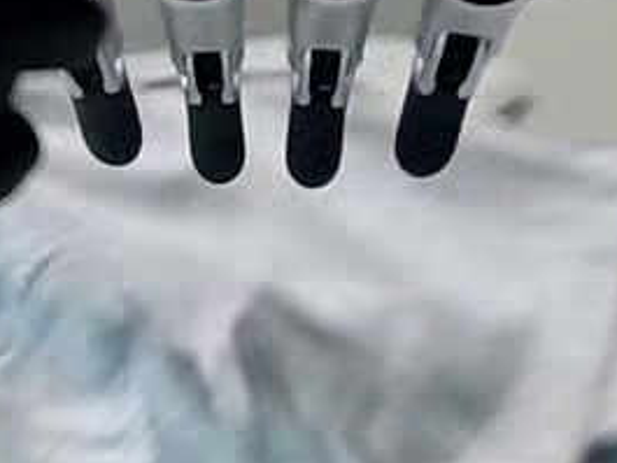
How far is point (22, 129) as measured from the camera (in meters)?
0.063

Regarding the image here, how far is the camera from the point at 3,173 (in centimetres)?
6.1

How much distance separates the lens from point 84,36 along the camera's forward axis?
6.1 cm

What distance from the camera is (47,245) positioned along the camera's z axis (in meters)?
0.224

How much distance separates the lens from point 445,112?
15.9 cm

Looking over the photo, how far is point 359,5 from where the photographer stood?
0.135 metres
